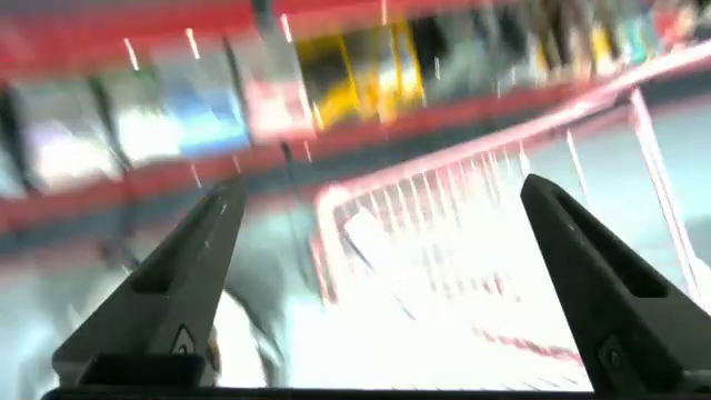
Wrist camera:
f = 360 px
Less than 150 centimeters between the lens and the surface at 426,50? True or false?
true
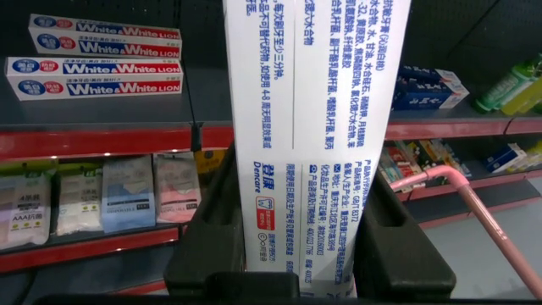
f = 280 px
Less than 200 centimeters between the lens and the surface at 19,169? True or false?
true
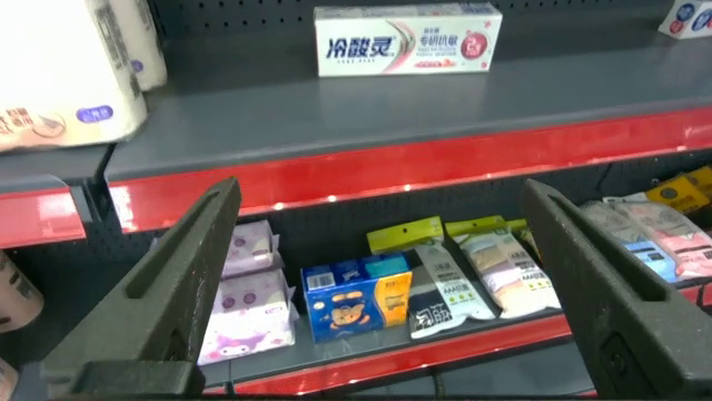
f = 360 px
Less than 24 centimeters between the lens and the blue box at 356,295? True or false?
false
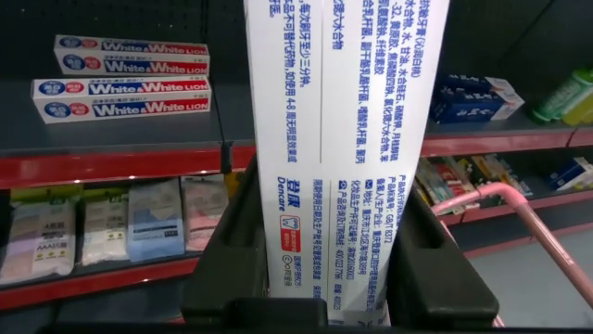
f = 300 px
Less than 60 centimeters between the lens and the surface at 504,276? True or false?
false
